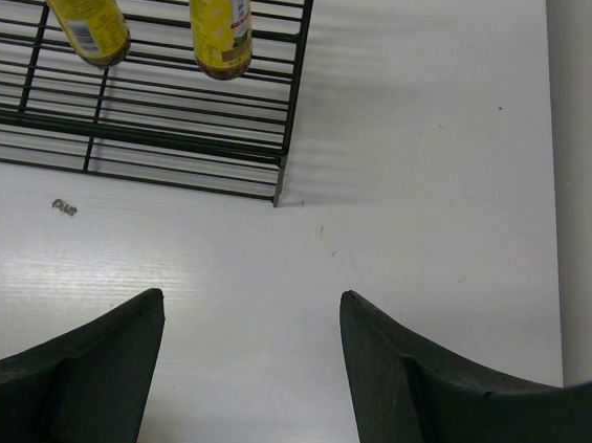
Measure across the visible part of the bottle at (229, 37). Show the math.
Real span ≈ 3.9 cm
Edge pixels: (194, 39), (250, 37)
Apparent span = sqrt((250 - 194)^2 + (39 - 37)^2) = 56 px
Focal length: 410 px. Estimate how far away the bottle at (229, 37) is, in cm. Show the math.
Depth = focal length * real span / apparent span = 410 * 3.9 / 56 = 28.6 cm
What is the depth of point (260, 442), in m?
0.428
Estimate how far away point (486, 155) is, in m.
0.469
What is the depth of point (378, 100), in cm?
47.4
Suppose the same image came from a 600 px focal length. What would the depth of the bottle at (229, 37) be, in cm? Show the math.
Depth = focal length * real span / apparent span = 600 * 3.9 / 56 = 41.8 cm
